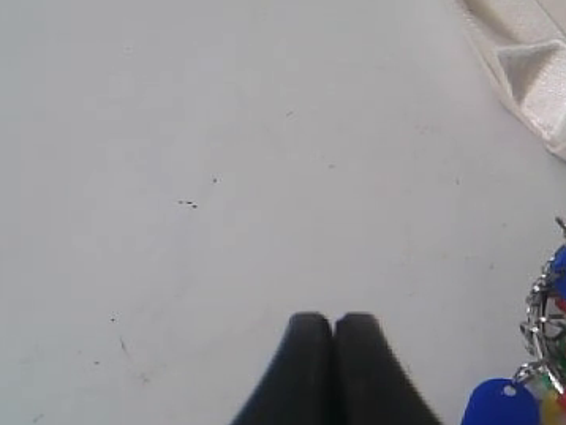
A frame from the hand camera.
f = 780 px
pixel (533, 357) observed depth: 10.2 inches
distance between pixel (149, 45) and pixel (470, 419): 10.2 inches
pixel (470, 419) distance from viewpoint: 9.6 inches
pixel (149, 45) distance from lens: 16.2 inches
